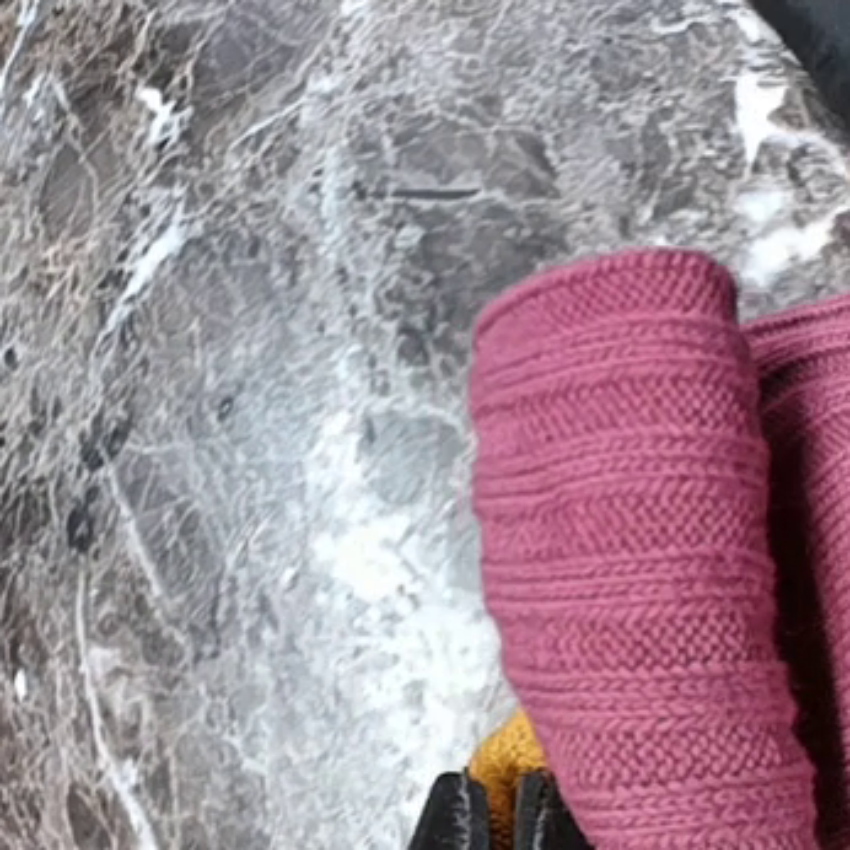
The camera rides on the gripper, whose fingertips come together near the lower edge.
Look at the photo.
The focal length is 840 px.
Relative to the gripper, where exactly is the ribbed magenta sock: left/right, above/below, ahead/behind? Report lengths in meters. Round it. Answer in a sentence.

That's 0.02 metres to the right, 0.05 metres up and 0.00 metres forward.

